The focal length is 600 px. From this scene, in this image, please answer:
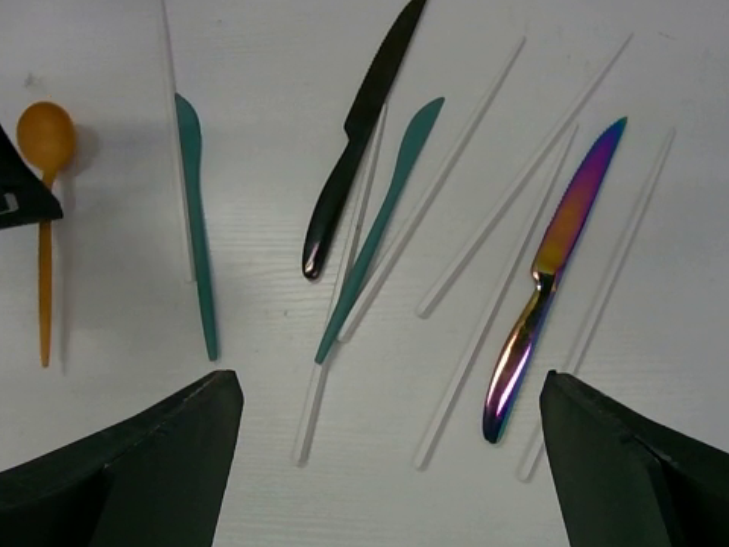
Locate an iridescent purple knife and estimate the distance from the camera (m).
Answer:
(556, 266), 0.346 m

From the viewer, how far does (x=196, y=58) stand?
0.42m

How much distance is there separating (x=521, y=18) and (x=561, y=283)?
182 millimetres

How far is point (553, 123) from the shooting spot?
375 millimetres

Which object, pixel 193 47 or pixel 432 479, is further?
pixel 193 47

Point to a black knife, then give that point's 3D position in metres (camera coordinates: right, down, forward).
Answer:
[359,137], at (-0.003, -0.086, 0.387)

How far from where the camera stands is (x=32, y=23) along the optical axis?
0.45 m

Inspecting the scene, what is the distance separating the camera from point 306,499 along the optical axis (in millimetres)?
334

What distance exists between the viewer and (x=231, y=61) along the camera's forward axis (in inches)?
16.50

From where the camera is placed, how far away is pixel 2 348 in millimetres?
385

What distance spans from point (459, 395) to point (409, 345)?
41mm

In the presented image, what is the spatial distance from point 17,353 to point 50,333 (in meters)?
0.03

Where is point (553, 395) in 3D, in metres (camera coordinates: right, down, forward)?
(0.043, 0.028, 0.133)

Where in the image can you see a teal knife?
(195, 228)

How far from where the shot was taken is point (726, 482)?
0.240 ft

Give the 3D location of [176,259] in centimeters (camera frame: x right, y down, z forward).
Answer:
(-11.9, -0.9, 38.5)

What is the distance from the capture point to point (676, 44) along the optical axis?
0.38 metres

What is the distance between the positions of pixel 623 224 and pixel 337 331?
18.1 centimetres

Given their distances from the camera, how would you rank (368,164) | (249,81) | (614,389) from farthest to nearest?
(249,81)
(368,164)
(614,389)
